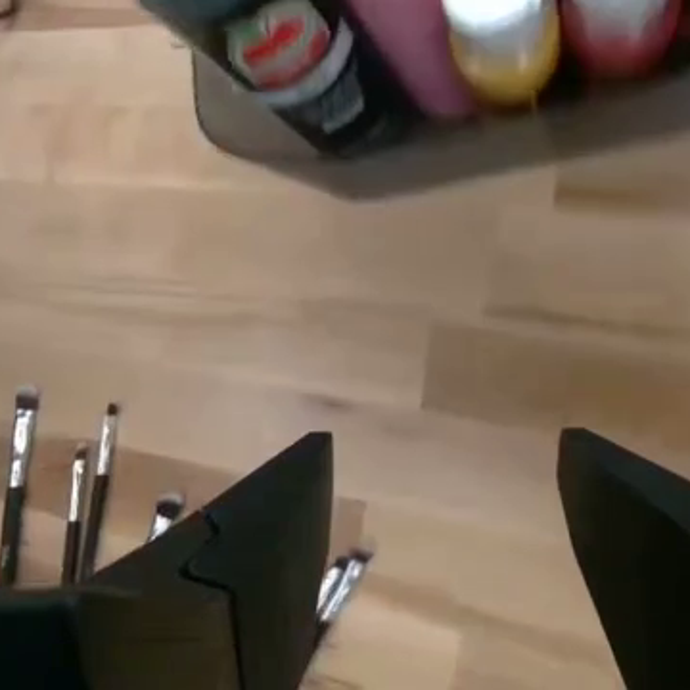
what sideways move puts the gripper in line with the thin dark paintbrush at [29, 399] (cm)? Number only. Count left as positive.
21.4
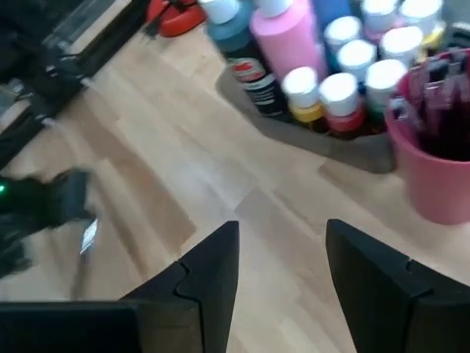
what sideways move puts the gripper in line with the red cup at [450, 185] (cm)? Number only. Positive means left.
-10.5
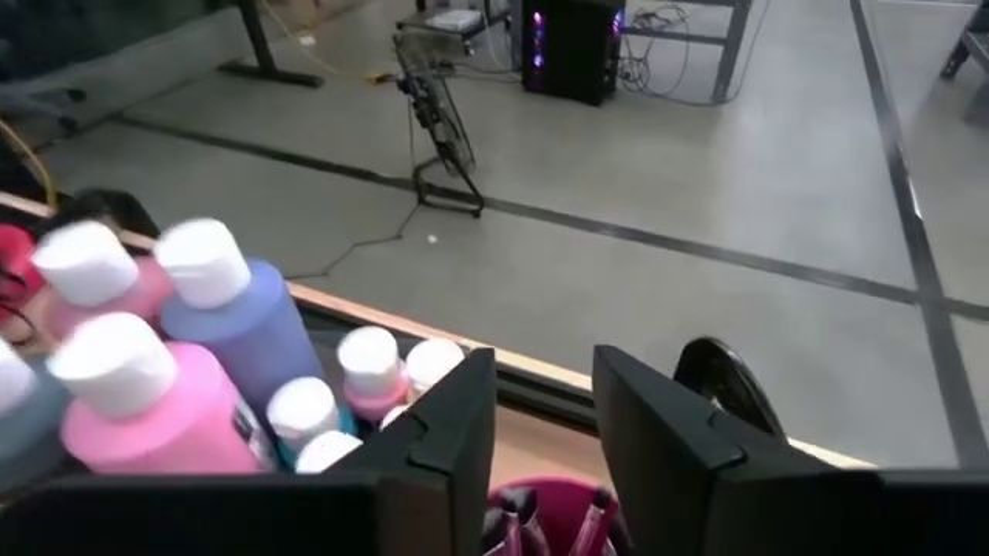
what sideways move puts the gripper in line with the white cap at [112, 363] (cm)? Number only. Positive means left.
13.3
